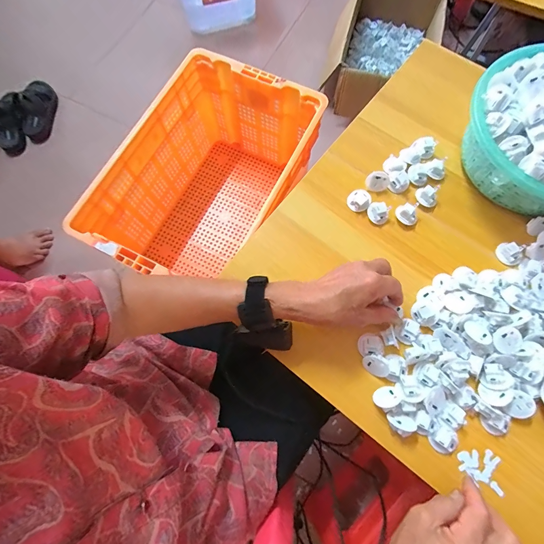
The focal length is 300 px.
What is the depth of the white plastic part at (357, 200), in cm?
44.0
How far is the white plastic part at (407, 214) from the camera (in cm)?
42.8
